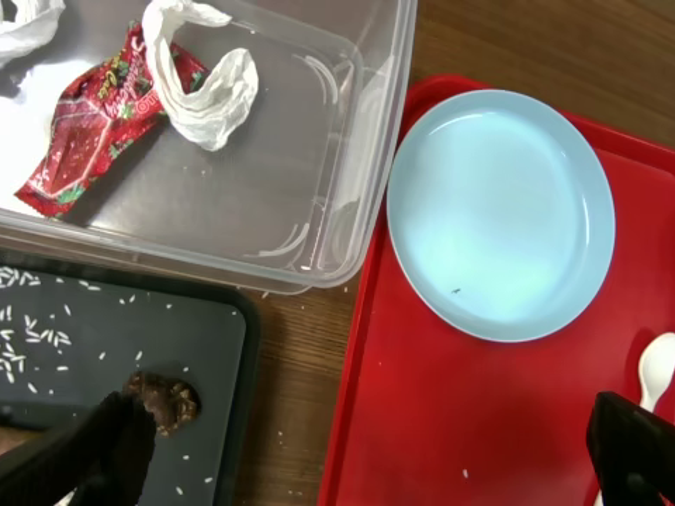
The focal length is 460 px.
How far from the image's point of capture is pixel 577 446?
0.33 meters

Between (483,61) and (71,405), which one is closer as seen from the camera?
(71,405)

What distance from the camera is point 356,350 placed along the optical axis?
30.6cm

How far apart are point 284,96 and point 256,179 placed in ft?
0.21

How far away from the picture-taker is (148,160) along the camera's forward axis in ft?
0.98

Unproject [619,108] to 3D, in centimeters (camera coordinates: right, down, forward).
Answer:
(24.6, -12.6, 37.9)

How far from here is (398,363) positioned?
0.32m

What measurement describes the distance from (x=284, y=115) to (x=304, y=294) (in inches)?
4.88

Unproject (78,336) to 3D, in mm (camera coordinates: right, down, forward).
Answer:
(-154, 50, 282)

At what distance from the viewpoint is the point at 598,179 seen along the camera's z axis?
13.40 inches

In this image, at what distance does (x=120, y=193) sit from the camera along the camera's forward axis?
29.4 centimetres

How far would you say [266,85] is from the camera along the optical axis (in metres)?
0.32

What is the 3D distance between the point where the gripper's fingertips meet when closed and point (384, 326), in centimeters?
22.4

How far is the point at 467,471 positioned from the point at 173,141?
0.30 metres

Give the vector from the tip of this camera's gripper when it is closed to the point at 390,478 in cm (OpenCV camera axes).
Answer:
(3.0, 11.9, 21.0)

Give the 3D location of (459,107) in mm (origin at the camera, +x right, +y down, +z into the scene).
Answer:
(91, -108, 333)

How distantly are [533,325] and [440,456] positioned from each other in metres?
0.12

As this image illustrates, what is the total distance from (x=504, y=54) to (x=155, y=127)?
27.3cm

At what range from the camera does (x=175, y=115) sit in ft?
0.90

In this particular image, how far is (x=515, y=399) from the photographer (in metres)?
0.33

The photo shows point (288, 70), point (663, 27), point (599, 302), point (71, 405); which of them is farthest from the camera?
point (663, 27)

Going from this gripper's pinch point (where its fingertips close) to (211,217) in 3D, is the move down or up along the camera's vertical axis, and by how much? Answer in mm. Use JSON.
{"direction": "up", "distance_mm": 57}

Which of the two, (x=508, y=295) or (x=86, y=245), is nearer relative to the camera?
(x=86, y=245)

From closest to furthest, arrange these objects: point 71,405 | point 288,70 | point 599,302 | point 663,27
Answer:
point 71,405 < point 288,70 < point 599,302 < point 663,27

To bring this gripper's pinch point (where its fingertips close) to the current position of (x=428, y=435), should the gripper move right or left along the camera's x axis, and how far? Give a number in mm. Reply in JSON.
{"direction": "right", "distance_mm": 57}

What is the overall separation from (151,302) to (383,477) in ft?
0.62

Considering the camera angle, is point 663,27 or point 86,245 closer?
point 86,245
